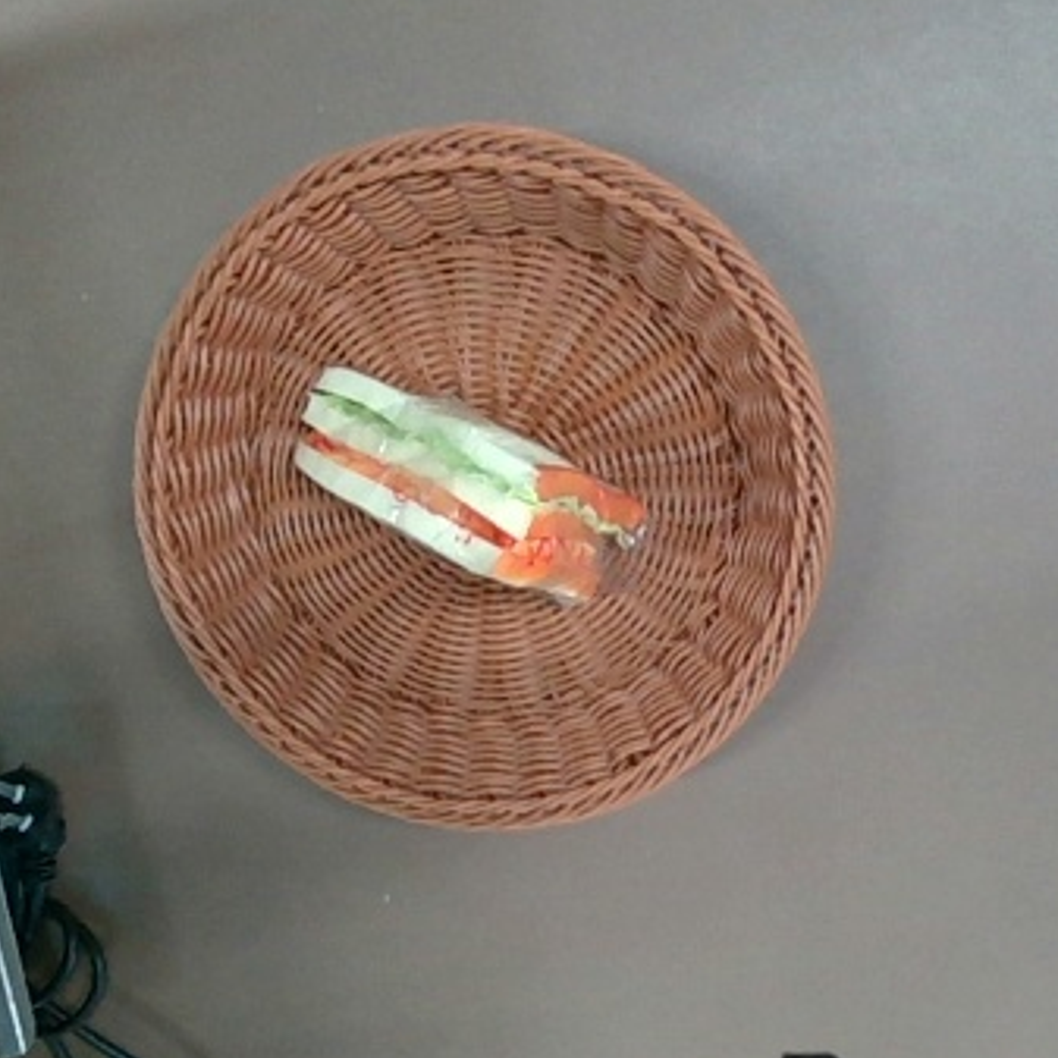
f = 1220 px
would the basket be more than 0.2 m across yes
